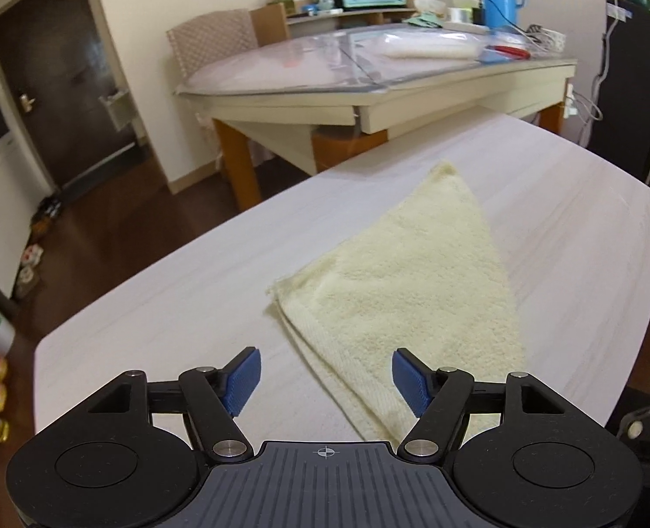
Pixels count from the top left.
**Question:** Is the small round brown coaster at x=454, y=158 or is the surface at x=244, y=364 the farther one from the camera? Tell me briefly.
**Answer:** I don't see a small round brown coaster.

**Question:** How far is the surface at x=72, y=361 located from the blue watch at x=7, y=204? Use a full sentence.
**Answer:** I'd need a view that shows the blue watch, and this one doesn't.

**Question:** Point to the dark brown floor.
**Answer:** x=120, y=196

